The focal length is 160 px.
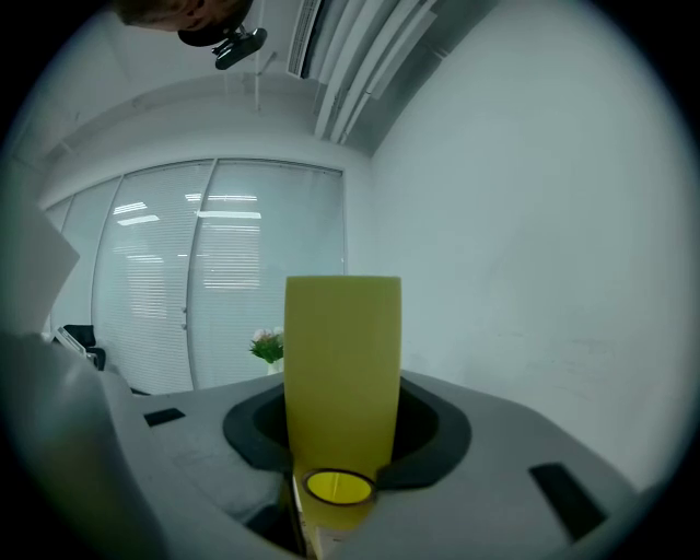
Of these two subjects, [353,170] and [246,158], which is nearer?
[246,158]

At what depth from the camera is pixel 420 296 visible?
90.0 cm

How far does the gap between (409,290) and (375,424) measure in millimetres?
985

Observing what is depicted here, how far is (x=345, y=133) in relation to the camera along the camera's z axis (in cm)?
137.5

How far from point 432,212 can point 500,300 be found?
59.1 centimetres

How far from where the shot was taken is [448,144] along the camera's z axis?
2.347 feet

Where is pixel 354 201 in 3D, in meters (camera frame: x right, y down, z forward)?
(0.037, -0.675, 1.370)

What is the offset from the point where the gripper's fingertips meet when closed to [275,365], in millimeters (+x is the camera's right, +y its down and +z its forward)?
(-331, 337, 546)

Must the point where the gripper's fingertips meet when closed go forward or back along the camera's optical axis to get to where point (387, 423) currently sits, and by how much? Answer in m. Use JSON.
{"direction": "back", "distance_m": 0.040}

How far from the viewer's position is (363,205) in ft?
4.575

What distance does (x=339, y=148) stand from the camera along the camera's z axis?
4.797 feet

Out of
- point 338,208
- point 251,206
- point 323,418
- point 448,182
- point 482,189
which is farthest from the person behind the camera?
point 338,208

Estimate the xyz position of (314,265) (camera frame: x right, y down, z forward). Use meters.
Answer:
(-0.259, -0.097, 1.159)

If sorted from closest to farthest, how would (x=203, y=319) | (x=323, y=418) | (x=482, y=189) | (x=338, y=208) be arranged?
(x=323, y=418), (x=482, y=189), (x=203, y=319), (x=338, y=208)

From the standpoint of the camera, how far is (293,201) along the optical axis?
3.938 ft

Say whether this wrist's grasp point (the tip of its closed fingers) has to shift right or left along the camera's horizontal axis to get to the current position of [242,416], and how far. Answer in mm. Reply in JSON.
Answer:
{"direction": "left", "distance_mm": 31}

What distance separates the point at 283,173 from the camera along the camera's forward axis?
4.006 ft

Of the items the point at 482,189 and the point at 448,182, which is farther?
the point at 448,182

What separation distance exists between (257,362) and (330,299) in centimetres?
115.9

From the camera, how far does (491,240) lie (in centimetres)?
54.7

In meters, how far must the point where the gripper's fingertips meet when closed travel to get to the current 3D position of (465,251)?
0.794

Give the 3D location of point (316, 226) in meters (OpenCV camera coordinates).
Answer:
(-0.261, -0.398, 1.221)

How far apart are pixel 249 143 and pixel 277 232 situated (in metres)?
1.008

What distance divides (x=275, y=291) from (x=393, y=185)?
120.4cm

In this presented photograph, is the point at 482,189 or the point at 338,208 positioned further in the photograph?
the point at 338,208

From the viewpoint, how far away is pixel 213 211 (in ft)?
3.188

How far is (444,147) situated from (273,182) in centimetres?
126.2
